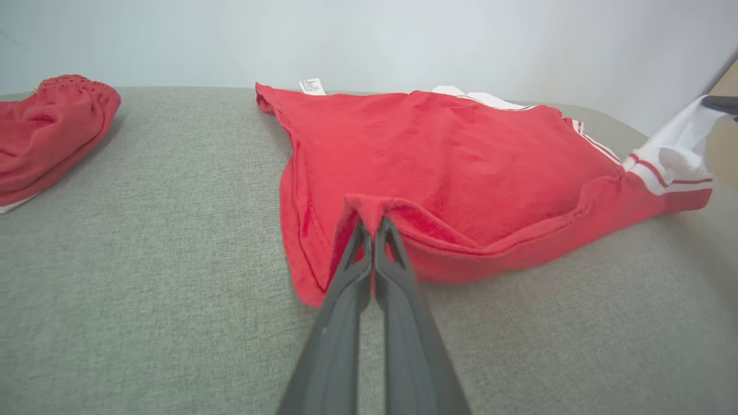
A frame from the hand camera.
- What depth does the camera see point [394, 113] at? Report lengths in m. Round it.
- Point [394, 113] sits about 0.33 m away.
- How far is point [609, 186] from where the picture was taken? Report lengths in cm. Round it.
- It's roughly 25 cm from the lens.
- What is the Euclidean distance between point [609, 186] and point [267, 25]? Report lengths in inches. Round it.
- Approximately 21 in.
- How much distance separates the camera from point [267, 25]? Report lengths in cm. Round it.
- Depth: 45 cm.
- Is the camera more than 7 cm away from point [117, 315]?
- Yes.
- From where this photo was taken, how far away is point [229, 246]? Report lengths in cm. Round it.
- It's roughly 17 cm from the lens.
